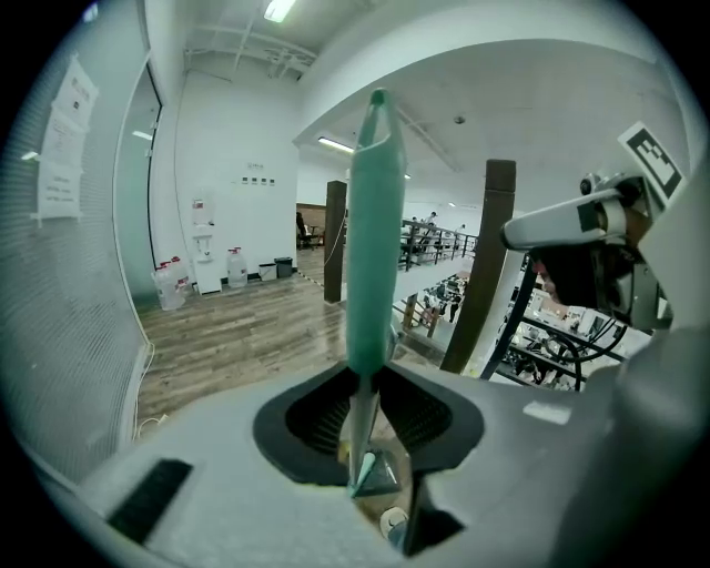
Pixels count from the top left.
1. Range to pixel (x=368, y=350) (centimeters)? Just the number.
7.8
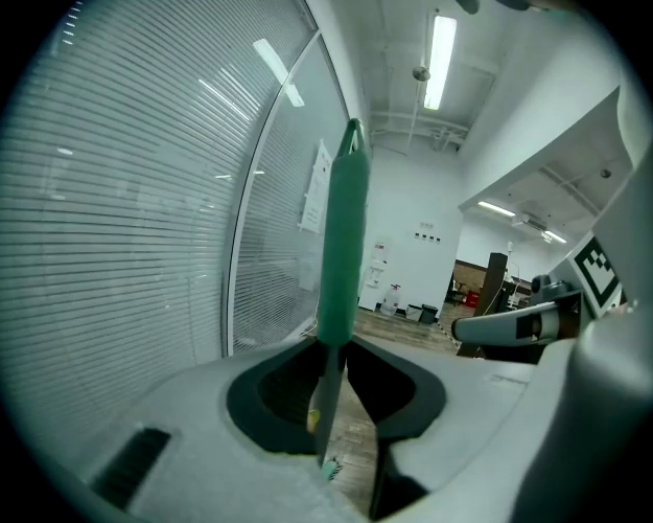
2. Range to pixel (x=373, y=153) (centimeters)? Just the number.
268.5
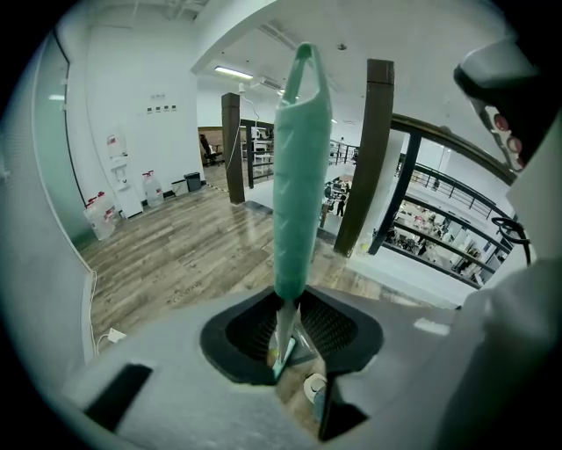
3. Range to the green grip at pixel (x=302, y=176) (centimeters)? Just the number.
6.1
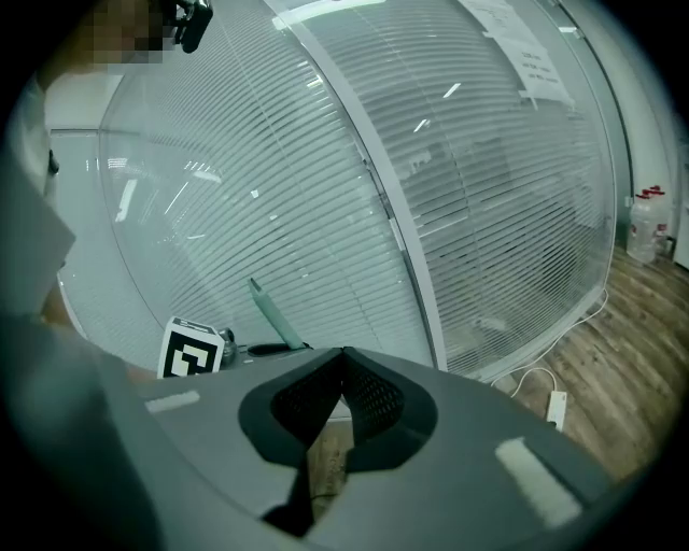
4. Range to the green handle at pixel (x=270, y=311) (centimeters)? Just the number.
21.3
